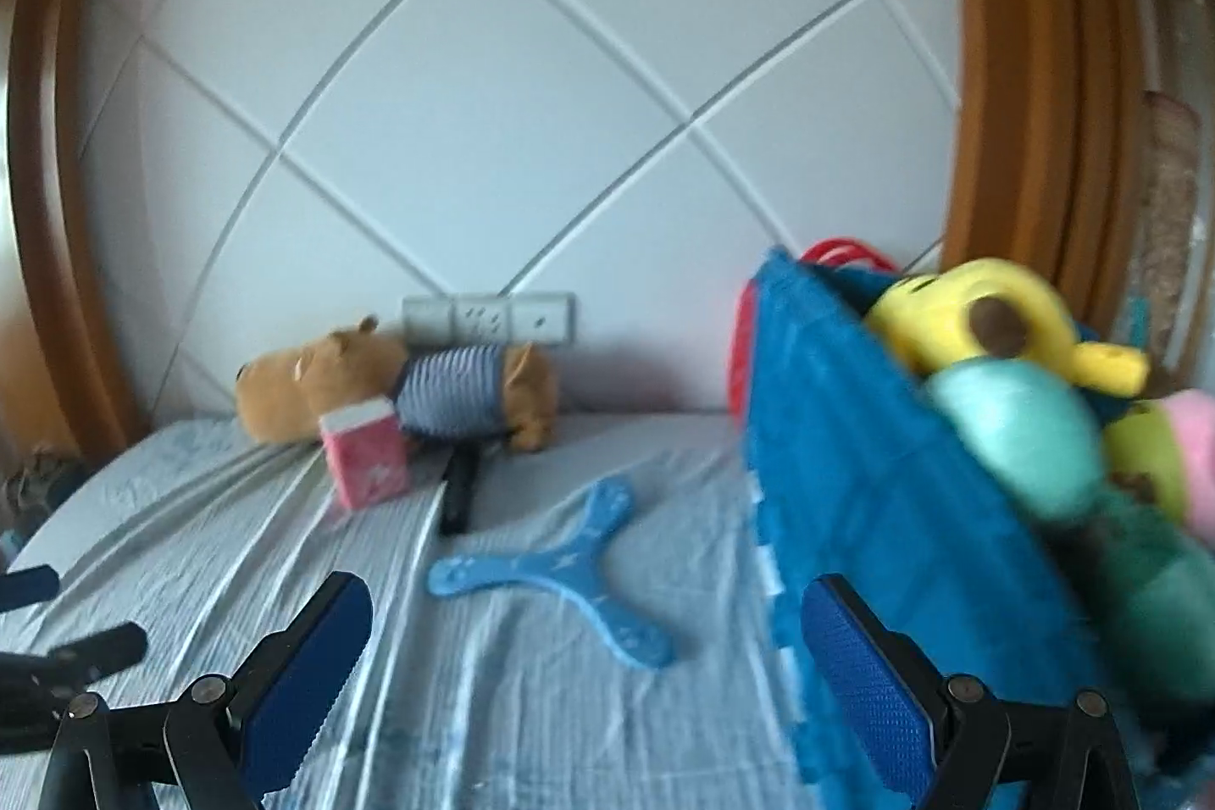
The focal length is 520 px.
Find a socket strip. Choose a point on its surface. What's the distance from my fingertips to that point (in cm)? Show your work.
Where the fingertips would meet: at (591, 565), depth ≈ 12.9 cm
Socket strip: at (489, 320), depth ≈ 74.9 cm
Forward = object depth - fingertip depth = 74.9 - 12.9 = 62.0 cm
Right of the fingertips ≈ -14.5 cm
Down from the fingertips ≈ -18.4 cm
Straight-line distance = √(forward² + right² + down²) = √(62.0² + (-14.5)² + (-18.4)²) = 66.3 cm
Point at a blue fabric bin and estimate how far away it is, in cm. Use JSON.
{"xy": [853, 473], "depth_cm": 25.6}
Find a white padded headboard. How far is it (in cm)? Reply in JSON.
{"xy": [514, 100], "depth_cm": 60.0}
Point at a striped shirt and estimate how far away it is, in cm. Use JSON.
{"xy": [456, 391], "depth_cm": 65.5}
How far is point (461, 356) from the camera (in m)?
0.68
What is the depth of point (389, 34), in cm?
52.9
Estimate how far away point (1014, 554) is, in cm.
13.4
